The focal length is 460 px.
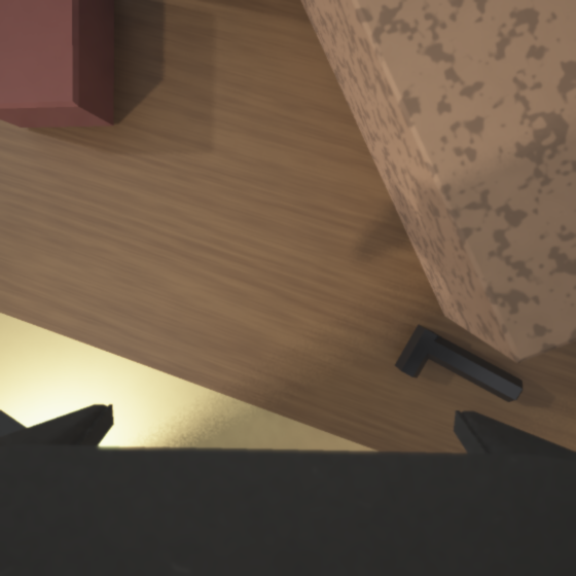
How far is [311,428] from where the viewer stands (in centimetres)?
18.6

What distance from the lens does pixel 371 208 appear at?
17.6 centimetres

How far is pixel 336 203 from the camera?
17.8 centimetres

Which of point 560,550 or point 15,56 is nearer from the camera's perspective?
point 560,550

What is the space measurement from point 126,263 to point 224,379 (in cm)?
6.4

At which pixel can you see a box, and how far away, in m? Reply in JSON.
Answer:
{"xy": [472, 150], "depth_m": 0.090}

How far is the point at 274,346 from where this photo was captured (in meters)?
0.185

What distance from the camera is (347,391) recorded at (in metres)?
0.182

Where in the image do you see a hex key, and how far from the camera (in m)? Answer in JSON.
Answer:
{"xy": [456, 363], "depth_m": 0.167}

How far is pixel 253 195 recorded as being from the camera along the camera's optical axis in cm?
18.3

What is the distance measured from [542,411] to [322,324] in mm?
87

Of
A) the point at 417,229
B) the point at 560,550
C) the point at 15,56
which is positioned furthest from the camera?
the point at 15,56

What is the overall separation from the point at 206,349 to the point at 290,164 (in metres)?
0.082

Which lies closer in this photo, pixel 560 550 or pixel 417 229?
pixel 560 550

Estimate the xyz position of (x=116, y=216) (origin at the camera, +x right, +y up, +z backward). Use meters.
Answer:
(-0.072, 0.030, -0.193)

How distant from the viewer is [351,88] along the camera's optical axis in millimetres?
149

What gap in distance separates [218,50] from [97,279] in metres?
0.106

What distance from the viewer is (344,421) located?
0.599 feet

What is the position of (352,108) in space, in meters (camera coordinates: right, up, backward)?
(0.024, 0.066, -0.169)
